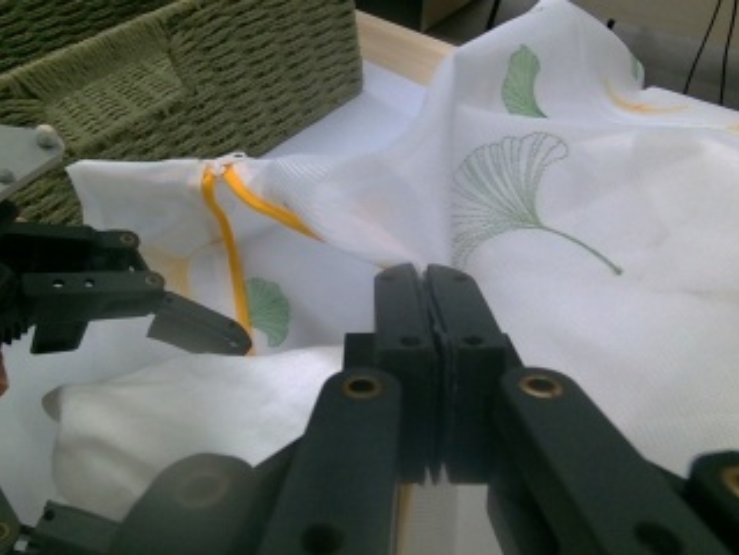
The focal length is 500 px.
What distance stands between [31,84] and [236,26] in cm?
12.7

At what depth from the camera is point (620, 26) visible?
169.8cm

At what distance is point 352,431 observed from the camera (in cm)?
6.1

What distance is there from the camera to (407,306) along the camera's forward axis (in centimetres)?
9.3

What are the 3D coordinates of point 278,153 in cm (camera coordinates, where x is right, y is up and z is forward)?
(-7.1, 9.7, 39.5)

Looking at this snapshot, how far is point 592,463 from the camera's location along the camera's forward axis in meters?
0.055

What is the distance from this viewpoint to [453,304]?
0.092 meters

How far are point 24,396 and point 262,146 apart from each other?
229 millimetres

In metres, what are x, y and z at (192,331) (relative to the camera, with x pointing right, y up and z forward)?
(-0.072, -0.022, 0.206)

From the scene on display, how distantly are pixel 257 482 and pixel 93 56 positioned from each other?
11.99 inches

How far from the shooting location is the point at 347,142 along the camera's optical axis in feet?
1.285

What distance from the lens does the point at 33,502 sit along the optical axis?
236 millimetres

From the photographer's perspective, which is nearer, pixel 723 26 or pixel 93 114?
pixel 93 114

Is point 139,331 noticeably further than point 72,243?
Yes

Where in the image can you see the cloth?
(638, 232)

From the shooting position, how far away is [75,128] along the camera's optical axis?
0.293 m

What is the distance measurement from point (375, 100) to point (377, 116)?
2.6cm

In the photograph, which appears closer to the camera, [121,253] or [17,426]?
[121,253]
